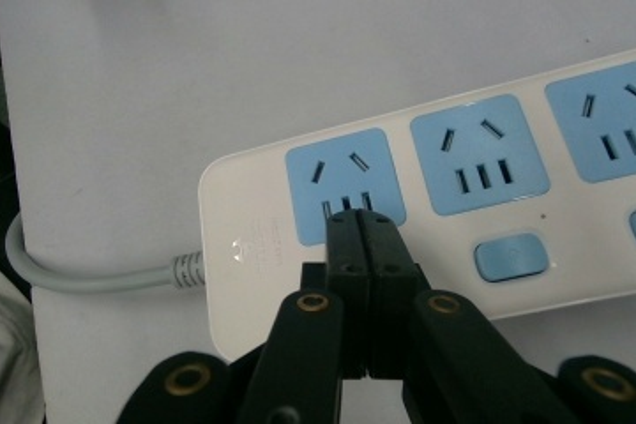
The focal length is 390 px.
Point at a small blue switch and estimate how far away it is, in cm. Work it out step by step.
Location: (511, 258)
Opposite edges: (478, 265), (545, 250)
Size in pixels = sqrt((545 - 478)^2 + (265 - 250)^2) = 69 px
Real size ≈ 1.8 cm
Depth = focal length * real size / size in pixels = 390 * 1.8 / 69 = 10.2 cm
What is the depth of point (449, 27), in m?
0.17
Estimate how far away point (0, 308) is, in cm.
27.3
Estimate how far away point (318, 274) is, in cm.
8.6
